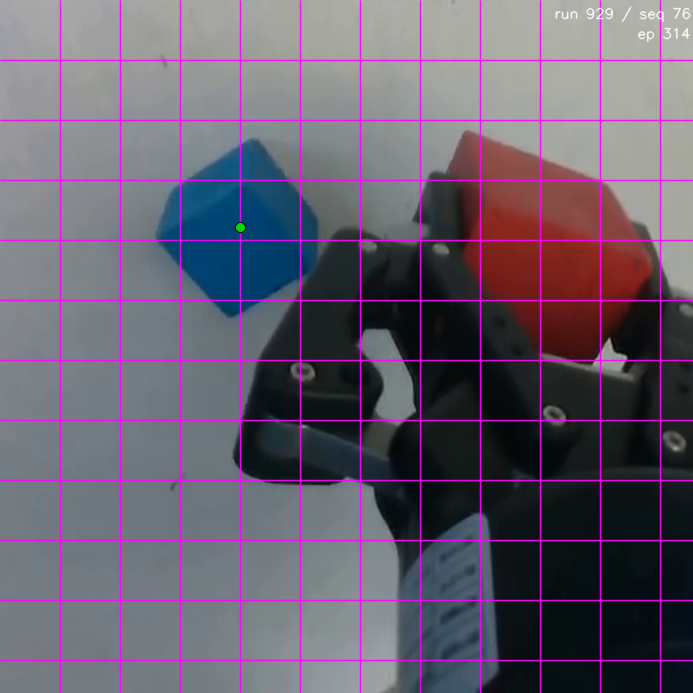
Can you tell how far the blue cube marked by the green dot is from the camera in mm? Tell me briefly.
About 373 millimetres from the camera.

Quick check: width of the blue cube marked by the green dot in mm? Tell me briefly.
Looks like 64 millimetres.

